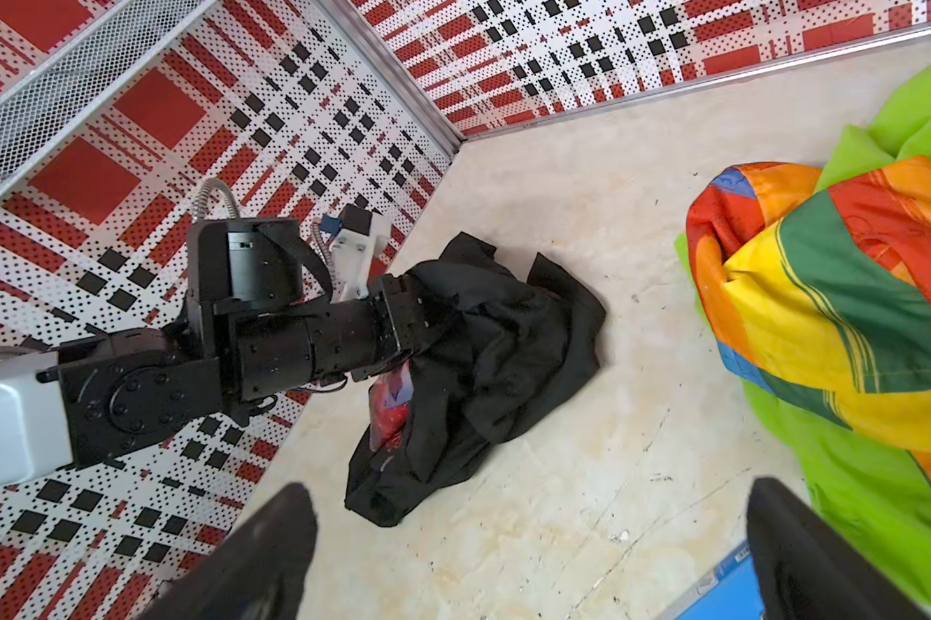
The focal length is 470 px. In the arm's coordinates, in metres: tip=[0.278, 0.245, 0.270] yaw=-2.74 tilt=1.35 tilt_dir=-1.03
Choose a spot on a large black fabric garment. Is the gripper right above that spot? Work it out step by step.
Large black fabric garment: pixel (510, 360)
Spot straight below the gripper: below the image
Gap right in the image: about -0.148 m
Gap up in the image: about 0.216 m
Image right, in the arm's axes = (cos(yaw), sin(yaw)) = (cos(-2.74), sin(-2.74)) = (-0.920, -0.391)
Image up, in the arm's axes = (-sin(yaw), cos(yaw)) = (0.391, -0.920)
Move = gap right * image right + gap up * image up = -0.148 * (-0.920, -0.391) + 0.216 * (0.391, -0.920) = (0.221, -0.141) m
New position = tip + move = (0.278, 0.245) + (0.221, -0.141) = (0.499, 0.104) m
Length of the move = sqrt(0.221^2 + (-0.141)^2) = 0.262 m
Lined up (within 0.02 m)? 0.262 >= 0.02, so no
